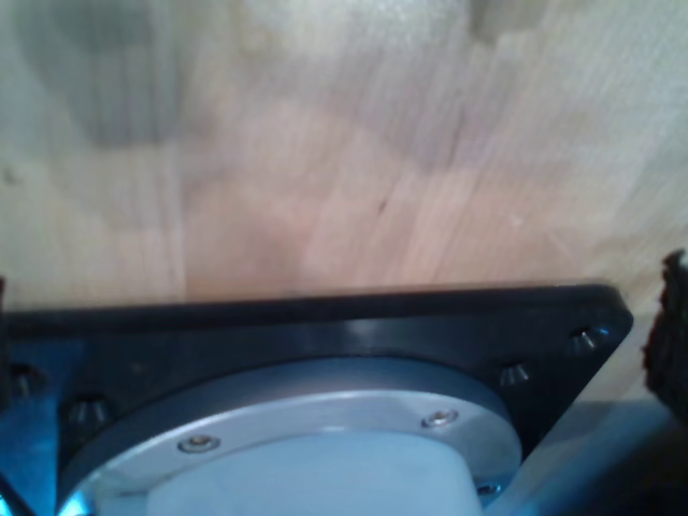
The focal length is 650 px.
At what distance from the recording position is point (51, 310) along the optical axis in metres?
0.120

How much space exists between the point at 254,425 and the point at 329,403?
1.6 centimetres

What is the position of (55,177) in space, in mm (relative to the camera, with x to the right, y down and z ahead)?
(-43, -13, 99)

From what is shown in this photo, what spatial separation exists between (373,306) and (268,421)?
3.2 cm

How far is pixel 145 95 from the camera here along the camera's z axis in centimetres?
9.2

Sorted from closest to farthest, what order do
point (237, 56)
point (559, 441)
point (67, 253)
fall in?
point (237, 56)
point (67, 253)
point (559, 441)

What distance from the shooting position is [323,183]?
4.35 inches

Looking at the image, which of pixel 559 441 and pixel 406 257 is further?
pixel 559 441

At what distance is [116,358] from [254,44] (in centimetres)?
6.9

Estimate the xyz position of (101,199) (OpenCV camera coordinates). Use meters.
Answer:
(-0.038, -0.010, 0.104)

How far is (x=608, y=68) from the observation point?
4.10 inches

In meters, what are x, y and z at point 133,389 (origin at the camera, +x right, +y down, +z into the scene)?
(-0.042, 0.026, 0.135)

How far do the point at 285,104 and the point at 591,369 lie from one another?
4.46 inches

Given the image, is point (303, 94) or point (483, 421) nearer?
point (303, 94)

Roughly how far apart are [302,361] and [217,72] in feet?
0.210

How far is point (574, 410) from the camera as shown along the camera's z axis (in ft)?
0.655

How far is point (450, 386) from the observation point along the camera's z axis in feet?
0.475

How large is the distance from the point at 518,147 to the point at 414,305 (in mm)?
41

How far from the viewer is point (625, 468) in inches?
9.73

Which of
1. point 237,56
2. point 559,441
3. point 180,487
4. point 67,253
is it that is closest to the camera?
point 237,56

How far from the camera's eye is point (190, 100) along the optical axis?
0.094 metres

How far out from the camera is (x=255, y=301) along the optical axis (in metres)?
0.131
